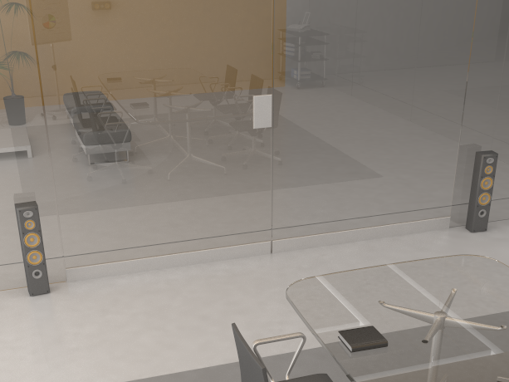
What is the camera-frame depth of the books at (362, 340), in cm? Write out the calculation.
Edges: (341, 342), (383, 335)
Actual size across the line of sight ≈ 19.7 cm
Size in pixels = √((383 − 341)² + (342 − 335)²) = 43 px
Focal length ≈ 740 px
Depth = focal length × actual size / size in pixels = 740 × 19.7 / 43 = 339.0 cm
